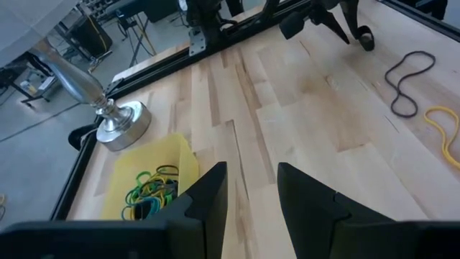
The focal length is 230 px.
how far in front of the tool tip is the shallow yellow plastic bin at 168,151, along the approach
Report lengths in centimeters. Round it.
25 cm.

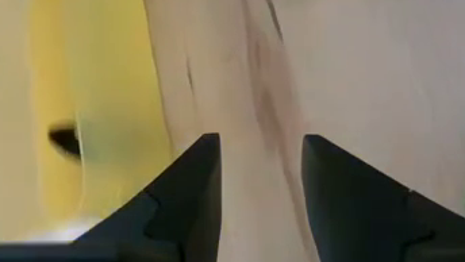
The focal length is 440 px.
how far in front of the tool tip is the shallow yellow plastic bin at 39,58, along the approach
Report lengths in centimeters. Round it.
19 cm.

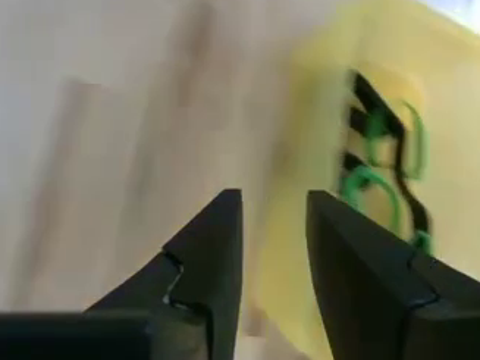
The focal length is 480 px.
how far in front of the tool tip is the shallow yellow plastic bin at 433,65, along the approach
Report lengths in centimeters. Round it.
21 cm.

